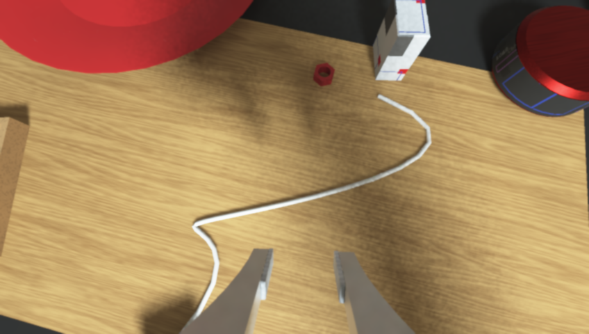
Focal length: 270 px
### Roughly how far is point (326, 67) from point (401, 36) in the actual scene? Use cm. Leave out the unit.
6.3

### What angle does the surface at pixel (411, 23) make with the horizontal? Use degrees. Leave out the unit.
0

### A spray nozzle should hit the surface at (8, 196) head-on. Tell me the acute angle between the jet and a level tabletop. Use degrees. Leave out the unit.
0

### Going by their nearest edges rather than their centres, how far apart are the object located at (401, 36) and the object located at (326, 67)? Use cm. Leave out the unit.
3.6

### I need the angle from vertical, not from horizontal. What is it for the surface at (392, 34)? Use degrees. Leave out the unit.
0

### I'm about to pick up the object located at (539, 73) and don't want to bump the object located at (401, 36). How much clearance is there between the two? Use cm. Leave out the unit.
7.8

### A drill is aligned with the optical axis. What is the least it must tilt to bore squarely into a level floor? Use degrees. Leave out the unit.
15

